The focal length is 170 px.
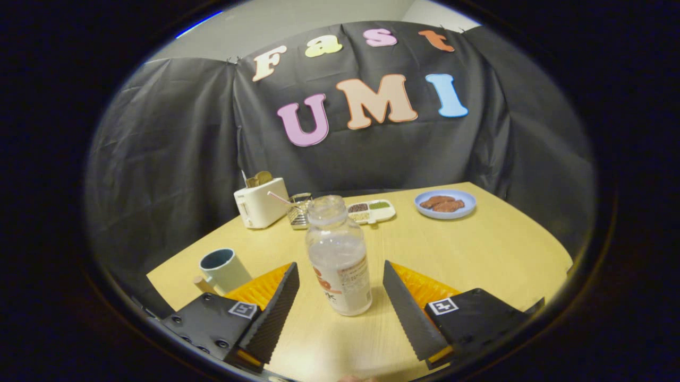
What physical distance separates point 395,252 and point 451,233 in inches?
5.74

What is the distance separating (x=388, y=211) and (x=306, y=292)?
358mm

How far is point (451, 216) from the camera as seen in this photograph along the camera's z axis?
1.268ft

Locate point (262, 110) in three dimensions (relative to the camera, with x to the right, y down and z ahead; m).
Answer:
(-0.501, -0.620, 0.856)

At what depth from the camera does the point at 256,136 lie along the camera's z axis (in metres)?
0.921

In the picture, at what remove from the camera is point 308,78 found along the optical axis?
726mm

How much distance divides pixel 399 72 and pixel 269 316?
100.4 centimetres

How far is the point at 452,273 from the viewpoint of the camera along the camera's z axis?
8.76 inches

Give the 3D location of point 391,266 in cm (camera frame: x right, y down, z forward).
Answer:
(4.0, 6.7, 13.3)

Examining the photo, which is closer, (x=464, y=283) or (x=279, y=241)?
(x=464, y=283)

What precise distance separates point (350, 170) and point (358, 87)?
50.0 centimetres

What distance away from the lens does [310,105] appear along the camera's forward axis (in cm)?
78.3

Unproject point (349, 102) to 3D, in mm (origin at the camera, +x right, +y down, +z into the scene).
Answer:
(28, -536, 729)

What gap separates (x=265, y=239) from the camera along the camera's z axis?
49.3cm

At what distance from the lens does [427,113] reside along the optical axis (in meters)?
0.658

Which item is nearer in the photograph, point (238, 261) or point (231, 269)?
point (231, 269)

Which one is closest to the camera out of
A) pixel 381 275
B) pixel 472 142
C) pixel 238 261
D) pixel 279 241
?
pixel 238 261

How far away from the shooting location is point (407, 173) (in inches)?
31.09

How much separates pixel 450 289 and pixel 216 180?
1106 millimetres

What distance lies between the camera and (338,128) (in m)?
0.796

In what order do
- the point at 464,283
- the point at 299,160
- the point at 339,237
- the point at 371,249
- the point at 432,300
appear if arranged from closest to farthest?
the point at 432,300 → the point at 339,237 → the point at 464,283 → the point at 371,249 → the point at 299,160

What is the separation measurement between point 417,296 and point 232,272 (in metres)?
0.261

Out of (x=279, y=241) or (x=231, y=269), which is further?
(x=279, y=241)
